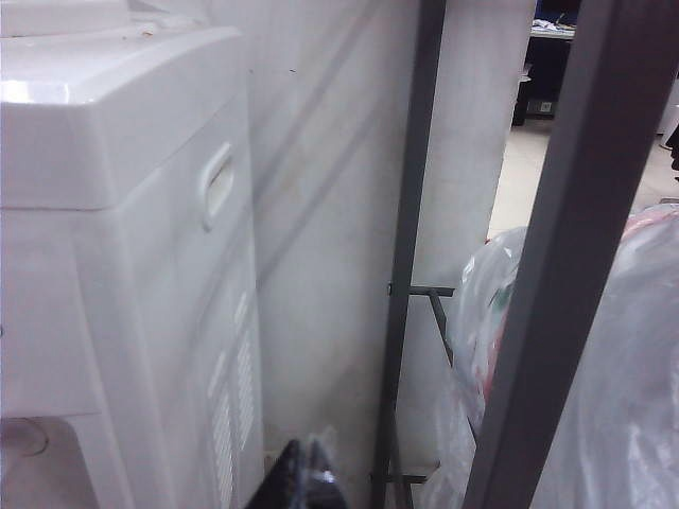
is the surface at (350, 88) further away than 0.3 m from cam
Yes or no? Yes.
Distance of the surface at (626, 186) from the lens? 0.127 m.
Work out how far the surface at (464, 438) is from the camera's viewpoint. 0.379 m.
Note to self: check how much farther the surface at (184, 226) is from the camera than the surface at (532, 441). 0.090 m.
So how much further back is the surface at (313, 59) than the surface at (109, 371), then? 0.224 m.
